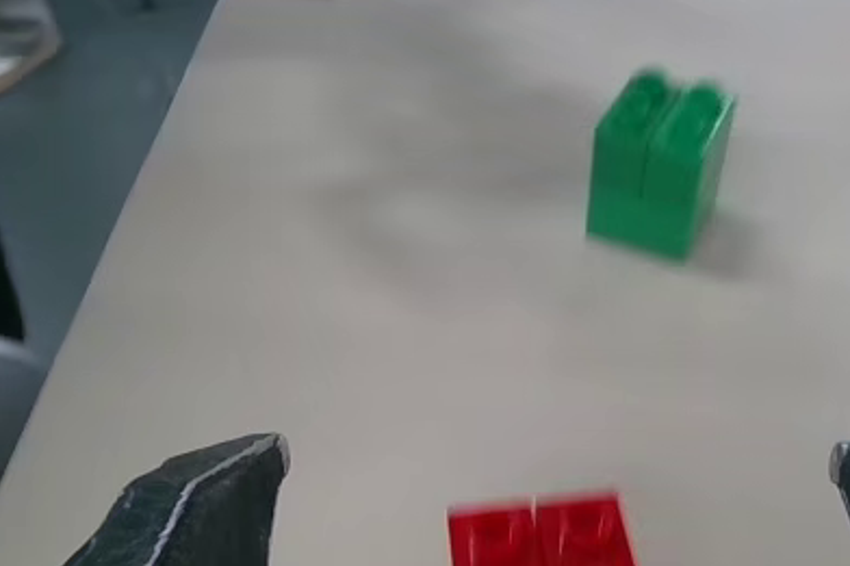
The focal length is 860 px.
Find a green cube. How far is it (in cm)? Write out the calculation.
Position in the image: (664, 137)
Endpoints: (637, 246), (672, 88)
Size in the image = sqrt((672 - 637)^2 + (246 - 88)^2) = 162 px
Physical size: about 4.5 cm
Depth = focal length * physical size / size in the image = 860 * 4.5 / 162 = 23.9 cm
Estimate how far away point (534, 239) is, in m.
0.257
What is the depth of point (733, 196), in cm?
27.0
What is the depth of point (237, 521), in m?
0.085
